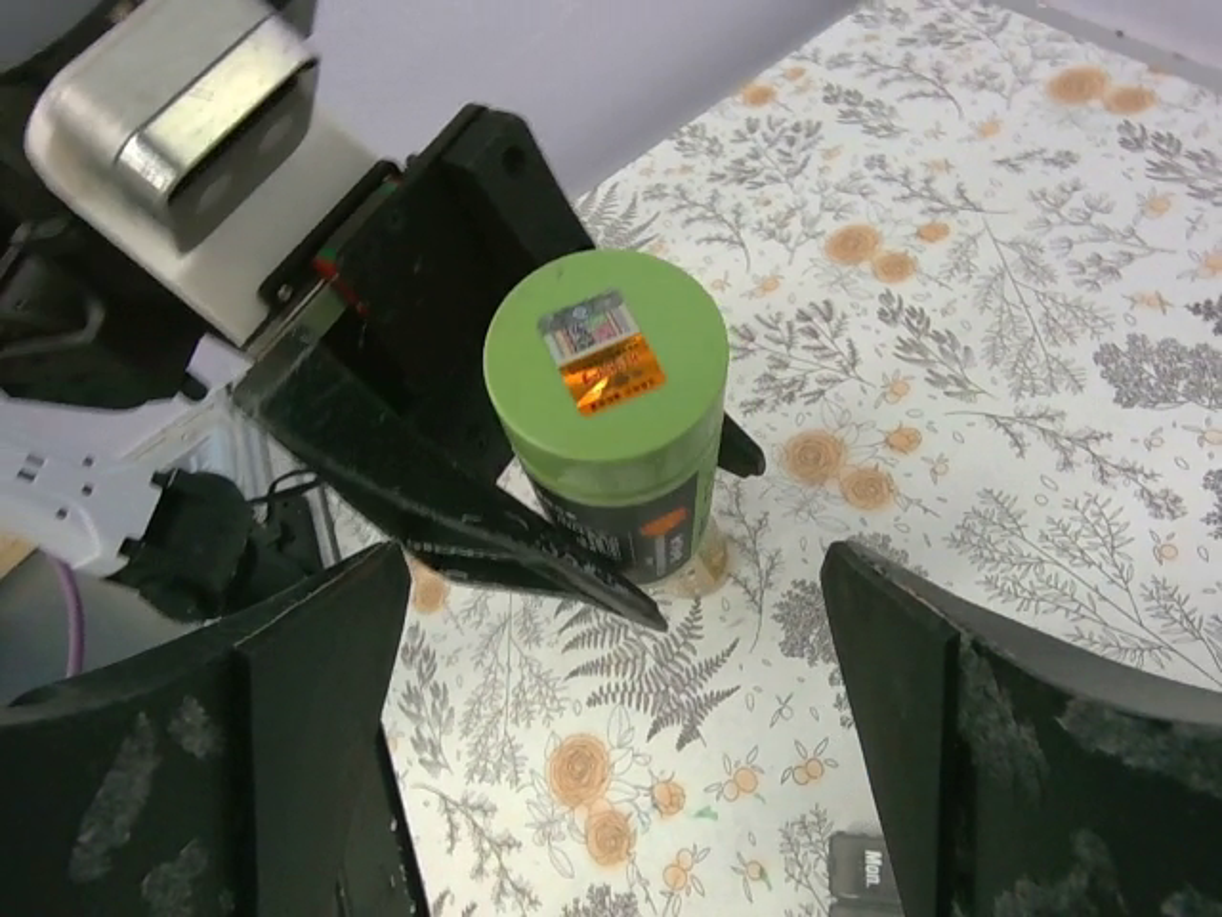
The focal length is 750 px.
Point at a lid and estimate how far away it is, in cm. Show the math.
Position in the image: (634, 329)
Edges: (485, 373), (726, 373)
Apparent size = 726 - 485 = 241 px
Physical size ≈ 4.7 cm
Depth = focal length * physical size / apparent size = 750 * 4.7 / 241 = 14.6 cm
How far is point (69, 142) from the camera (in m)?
0.126
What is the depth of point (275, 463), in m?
0.684
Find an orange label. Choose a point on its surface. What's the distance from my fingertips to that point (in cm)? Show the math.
Where the fingertips would meet: pixel (609, 564), depth ≈ 14.9 cm
Orange label: pixel (621, 371), depth ≈ 14.4 cm
Ahead = object depth - fingertip depth = 14.4 - 14.9 = -0.5 cm
Right of the fingertips ≈ 0.2 cm
Down from the fingertips ≈ -3.8 cm
Total distance = sqrt(ahead^2 + right^2 + down^2) = sqrt((-0.5)^2 + 0.2^2 + (-3.8)^2) = 3.8 cm
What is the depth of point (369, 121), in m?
0.659
